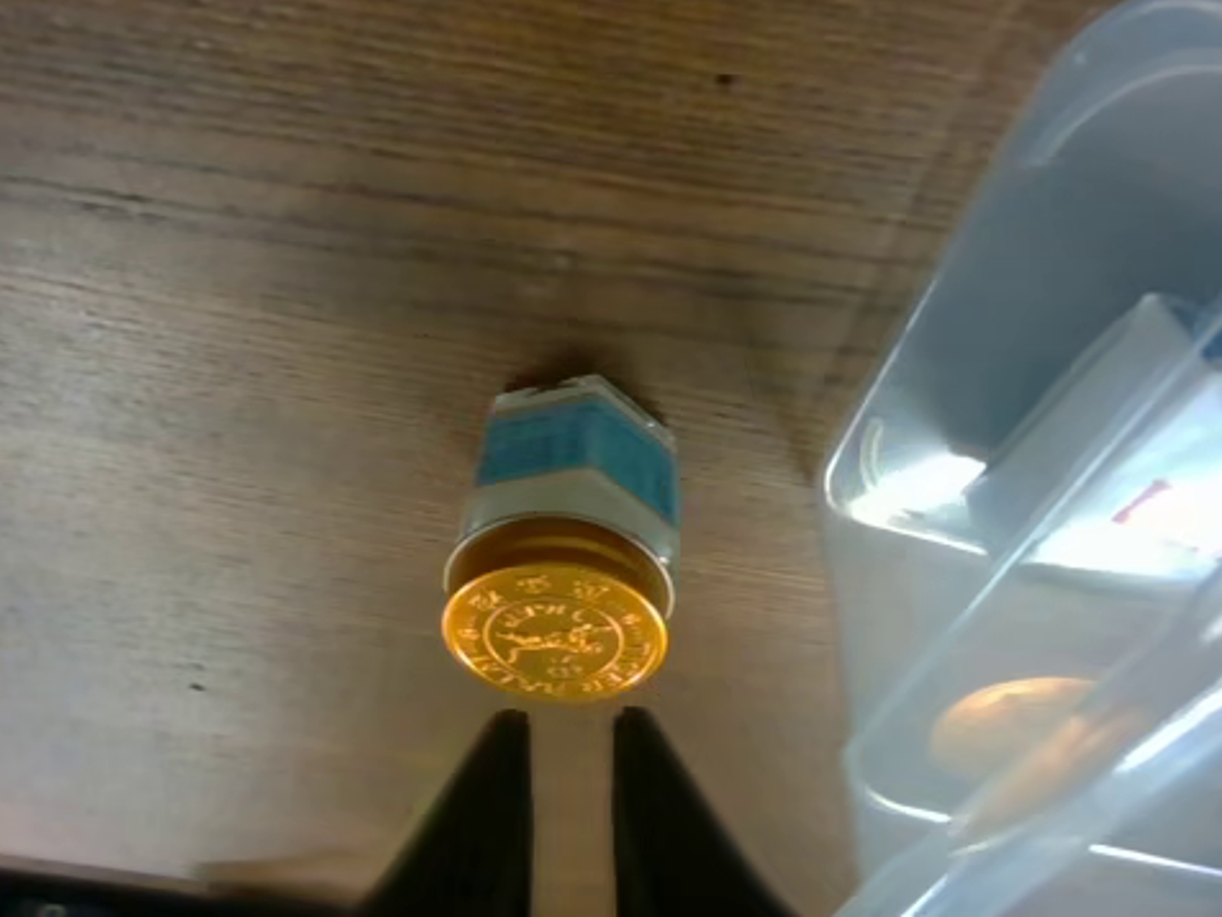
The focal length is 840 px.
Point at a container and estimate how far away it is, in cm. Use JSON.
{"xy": [558, 581], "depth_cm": 13.3}
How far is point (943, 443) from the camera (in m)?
0.174
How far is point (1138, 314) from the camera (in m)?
0.149
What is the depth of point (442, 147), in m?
0.141
